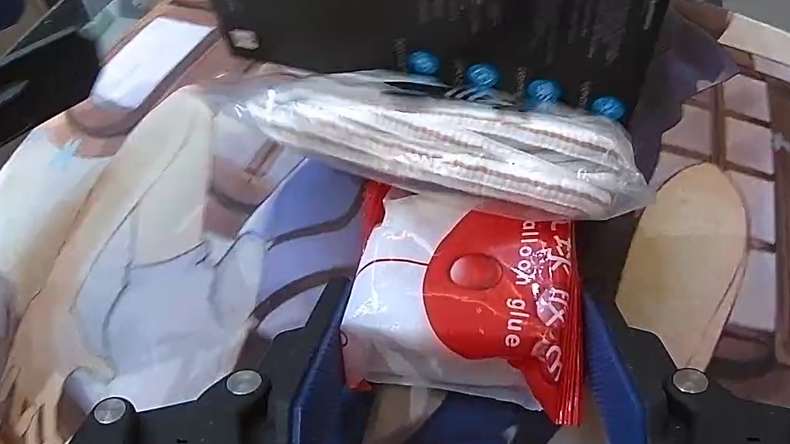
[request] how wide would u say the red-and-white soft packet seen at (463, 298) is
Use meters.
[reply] Best guess: 0.052 m.
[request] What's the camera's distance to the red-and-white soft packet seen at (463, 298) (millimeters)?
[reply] Its depth is about 101 mm.
